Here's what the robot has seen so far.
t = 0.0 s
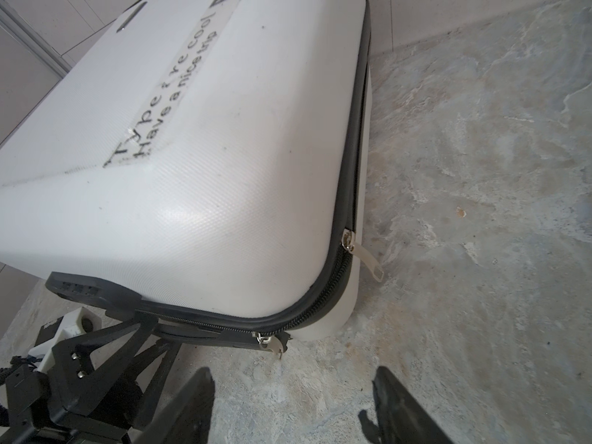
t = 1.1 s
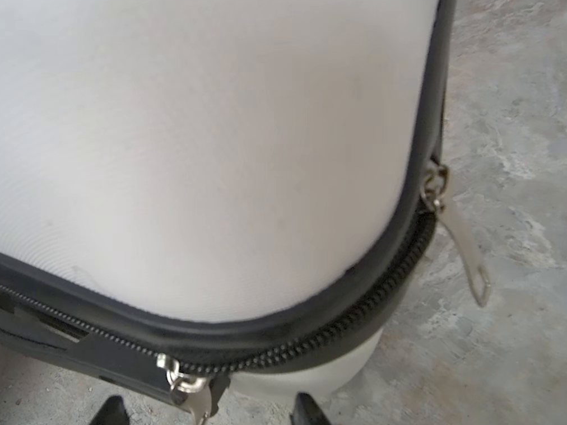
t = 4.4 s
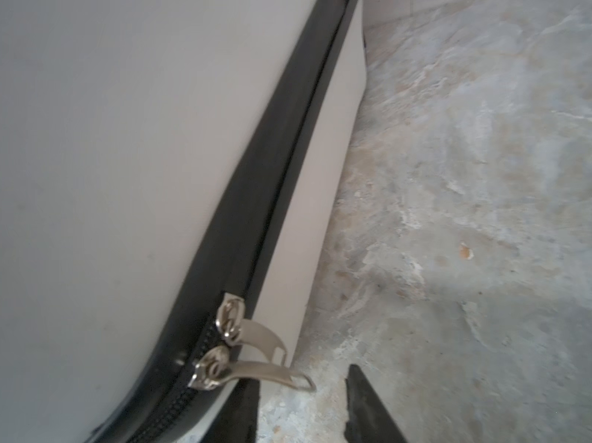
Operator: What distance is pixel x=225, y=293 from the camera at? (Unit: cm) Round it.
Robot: 9
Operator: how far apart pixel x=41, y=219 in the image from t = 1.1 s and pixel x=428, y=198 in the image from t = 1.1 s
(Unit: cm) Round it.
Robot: 9
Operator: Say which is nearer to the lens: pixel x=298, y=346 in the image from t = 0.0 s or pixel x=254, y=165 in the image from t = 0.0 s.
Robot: pixel x=254, y=165 in the image from t = 0.0 s
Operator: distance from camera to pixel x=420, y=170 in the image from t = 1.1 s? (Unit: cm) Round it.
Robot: 10
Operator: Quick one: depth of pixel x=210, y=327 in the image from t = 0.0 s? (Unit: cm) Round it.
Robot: 17
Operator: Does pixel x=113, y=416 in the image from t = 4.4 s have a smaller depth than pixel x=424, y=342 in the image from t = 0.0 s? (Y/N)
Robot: Y
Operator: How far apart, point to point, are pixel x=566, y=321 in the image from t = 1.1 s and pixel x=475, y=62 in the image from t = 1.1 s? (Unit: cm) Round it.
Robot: 18
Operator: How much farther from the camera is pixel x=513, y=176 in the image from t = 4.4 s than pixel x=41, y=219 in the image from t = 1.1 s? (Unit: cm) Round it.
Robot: 11
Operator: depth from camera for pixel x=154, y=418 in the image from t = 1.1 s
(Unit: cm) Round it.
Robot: 19
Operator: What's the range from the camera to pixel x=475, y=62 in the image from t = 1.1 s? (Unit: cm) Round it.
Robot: 30
